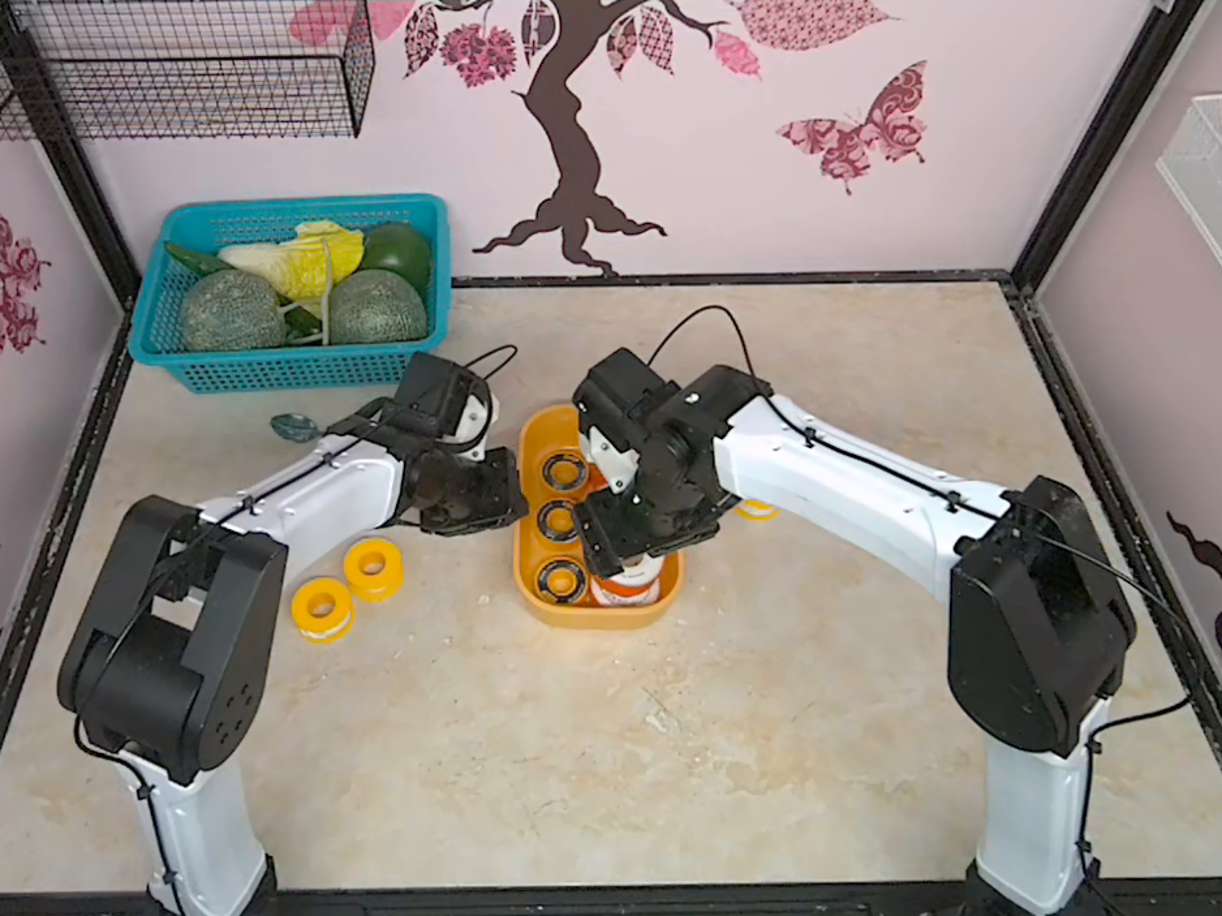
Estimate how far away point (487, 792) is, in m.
0.84
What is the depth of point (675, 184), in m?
1.19
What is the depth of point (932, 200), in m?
1.20
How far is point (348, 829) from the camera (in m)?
0.83
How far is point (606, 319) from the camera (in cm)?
120.4
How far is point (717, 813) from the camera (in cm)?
82.7
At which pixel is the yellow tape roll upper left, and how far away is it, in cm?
(375, 570), 95.9 cm
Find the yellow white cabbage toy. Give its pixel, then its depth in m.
(302, 269), 1.131 m
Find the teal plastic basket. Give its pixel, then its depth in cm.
(164, 352), 108.7 cm
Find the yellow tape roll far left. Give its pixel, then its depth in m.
(322, 611), 0.933 m
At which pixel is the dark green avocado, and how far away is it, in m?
(400, 246), 1.158 m
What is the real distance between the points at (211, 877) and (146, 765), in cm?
13.3
